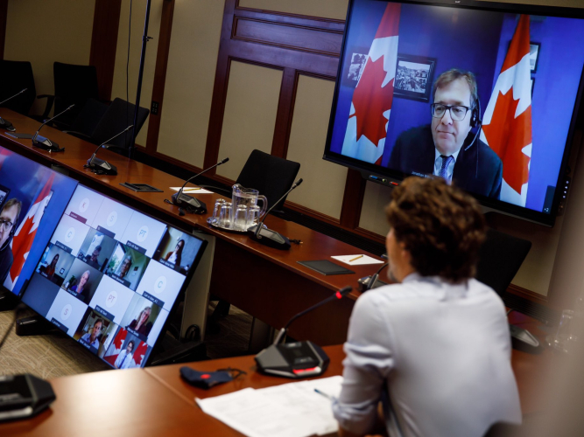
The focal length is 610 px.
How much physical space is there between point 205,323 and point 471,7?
2742mm

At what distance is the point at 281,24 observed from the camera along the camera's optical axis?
560 centimetres

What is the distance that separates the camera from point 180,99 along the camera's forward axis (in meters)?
6.61

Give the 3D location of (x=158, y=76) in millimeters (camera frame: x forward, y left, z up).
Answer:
(6838, 1494, 1587)

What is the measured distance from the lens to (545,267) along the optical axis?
4.02 m

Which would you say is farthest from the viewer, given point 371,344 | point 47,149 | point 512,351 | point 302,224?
point 302,224

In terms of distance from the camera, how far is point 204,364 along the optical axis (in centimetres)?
164

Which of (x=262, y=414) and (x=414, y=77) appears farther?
(x=414, y=77)

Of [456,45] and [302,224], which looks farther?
[302,224]

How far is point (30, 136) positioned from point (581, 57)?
3646 mm

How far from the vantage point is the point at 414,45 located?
14.5 ft

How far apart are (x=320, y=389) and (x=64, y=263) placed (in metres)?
1.80

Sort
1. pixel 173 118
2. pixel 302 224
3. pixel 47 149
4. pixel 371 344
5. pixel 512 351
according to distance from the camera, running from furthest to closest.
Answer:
pixel 173 118 > pixel 302 224 > pixel 47 149 > pixel 512 351 > pixel 371 344

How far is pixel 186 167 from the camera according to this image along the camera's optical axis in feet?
21.4

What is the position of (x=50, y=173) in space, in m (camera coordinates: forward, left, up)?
(3.26, 1.29, 0.24)

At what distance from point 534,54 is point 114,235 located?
2.73 metres

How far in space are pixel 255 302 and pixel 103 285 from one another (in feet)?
2.24

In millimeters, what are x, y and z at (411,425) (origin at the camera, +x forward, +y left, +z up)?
(1241, -242, -417)

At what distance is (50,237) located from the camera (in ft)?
10.1

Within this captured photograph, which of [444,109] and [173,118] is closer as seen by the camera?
[444,109]

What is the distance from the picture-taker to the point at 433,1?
4.26 metres

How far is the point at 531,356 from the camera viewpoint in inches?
81.0

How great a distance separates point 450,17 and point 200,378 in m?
3.46
